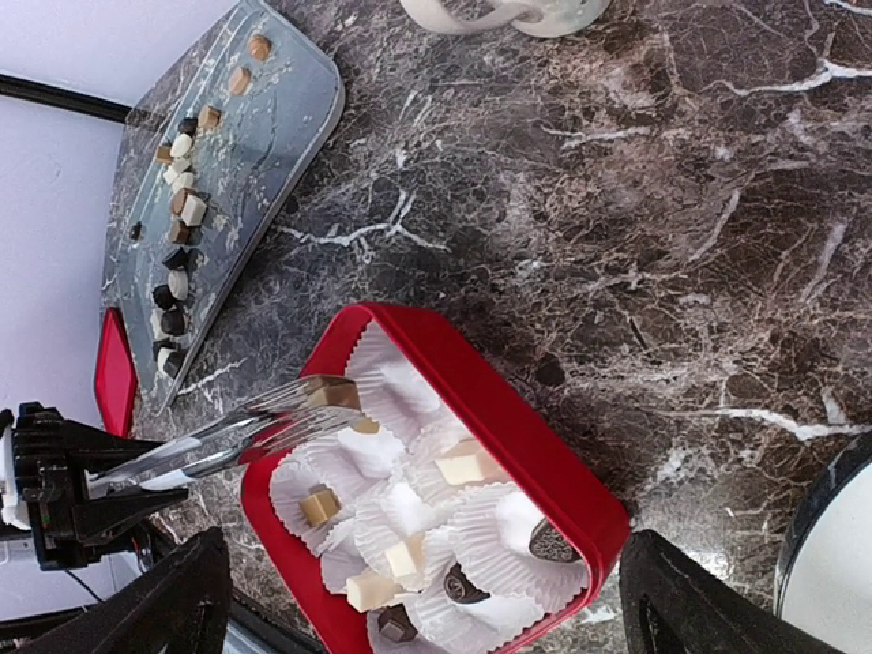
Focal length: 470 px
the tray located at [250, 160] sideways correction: Left by 6.4 inches.
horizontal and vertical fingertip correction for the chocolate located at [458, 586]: Right by 0.8 inches and down by 5.7 inches.
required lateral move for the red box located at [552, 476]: Right.
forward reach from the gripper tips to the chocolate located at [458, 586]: 3.4 inches.
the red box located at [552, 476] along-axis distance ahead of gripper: 3.2 inches.
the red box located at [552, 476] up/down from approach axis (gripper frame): Down by 2.0 inches.
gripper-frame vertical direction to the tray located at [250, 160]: Up.
